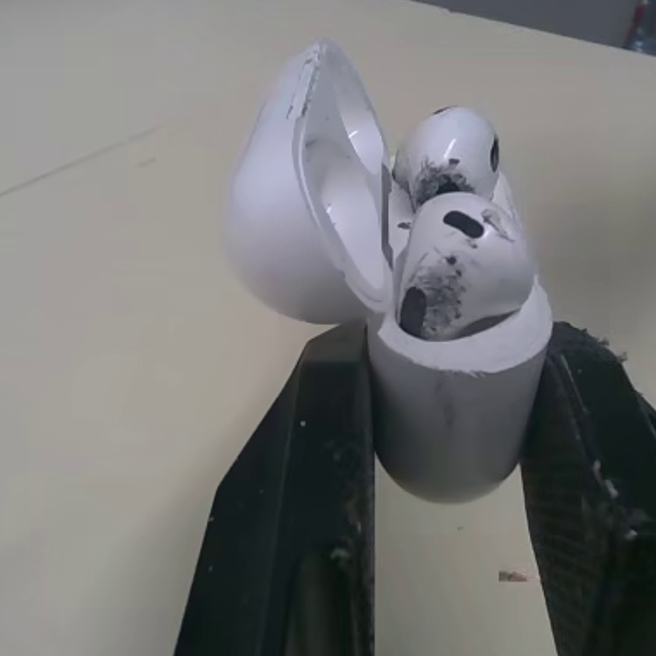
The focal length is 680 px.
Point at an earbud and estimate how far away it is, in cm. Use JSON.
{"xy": [466, 268], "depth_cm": 6.9}
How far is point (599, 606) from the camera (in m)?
0.063
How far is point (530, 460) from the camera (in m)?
0.078
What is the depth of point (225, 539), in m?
0.060
